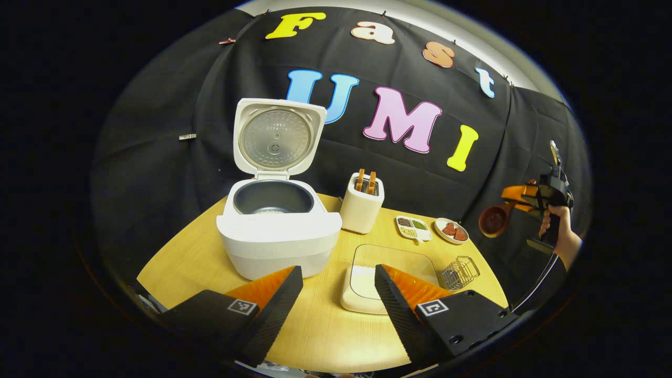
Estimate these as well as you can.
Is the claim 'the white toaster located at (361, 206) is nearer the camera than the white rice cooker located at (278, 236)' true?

no

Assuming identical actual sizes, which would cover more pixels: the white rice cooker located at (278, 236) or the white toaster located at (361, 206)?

the white rice cooker

